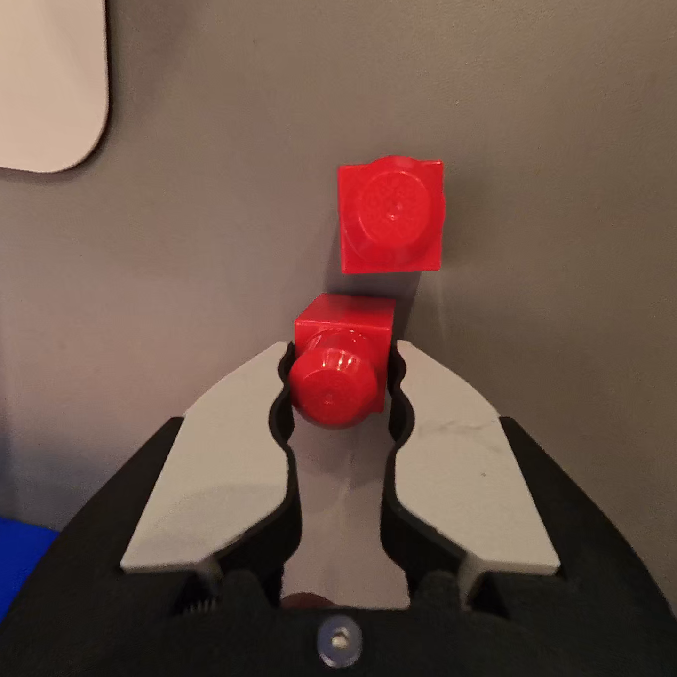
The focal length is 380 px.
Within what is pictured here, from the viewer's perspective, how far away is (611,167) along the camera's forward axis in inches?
5.79

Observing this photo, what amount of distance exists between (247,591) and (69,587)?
0.090 feet

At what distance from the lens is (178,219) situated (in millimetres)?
162

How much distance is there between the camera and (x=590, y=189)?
14.9 centimetres

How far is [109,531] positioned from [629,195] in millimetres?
193

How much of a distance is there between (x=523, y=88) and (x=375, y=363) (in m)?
0.115

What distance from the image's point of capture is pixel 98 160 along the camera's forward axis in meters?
0.160

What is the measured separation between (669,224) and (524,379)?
0.078m

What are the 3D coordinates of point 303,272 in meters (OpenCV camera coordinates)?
(-0.014, -0.027, 0.162)

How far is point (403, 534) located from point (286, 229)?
0.416ft

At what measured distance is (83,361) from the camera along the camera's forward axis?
0.577 ft

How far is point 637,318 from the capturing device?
0.509 feet

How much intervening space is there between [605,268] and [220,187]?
15.7 cm

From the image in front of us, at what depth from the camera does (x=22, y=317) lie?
0.174m

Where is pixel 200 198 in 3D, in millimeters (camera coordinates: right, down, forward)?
(-55, -55, 160)

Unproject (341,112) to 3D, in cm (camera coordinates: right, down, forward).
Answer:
(0.2, -8.3, 15.1)

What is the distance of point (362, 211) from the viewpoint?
10.0cm

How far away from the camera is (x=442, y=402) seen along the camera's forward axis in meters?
0.096
